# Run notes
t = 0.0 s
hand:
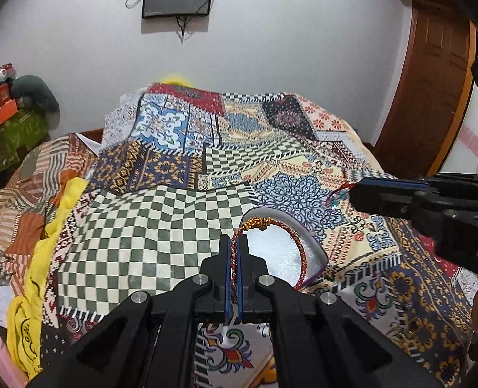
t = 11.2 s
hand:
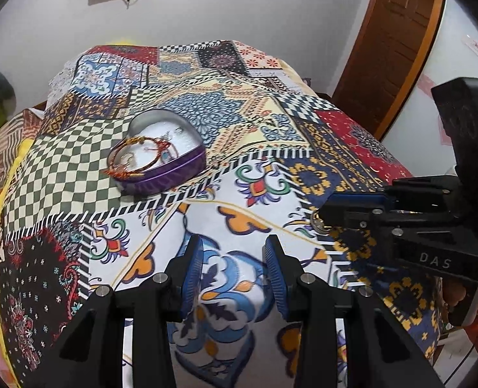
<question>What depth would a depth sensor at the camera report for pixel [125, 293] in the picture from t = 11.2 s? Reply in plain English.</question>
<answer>About 0.067 m.</answer>
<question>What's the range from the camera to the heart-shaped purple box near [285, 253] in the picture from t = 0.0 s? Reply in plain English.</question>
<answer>I'd say 0.188 m.</answer>
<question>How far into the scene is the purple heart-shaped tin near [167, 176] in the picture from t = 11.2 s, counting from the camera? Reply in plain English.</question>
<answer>Looks like 0.176 m.</answer>
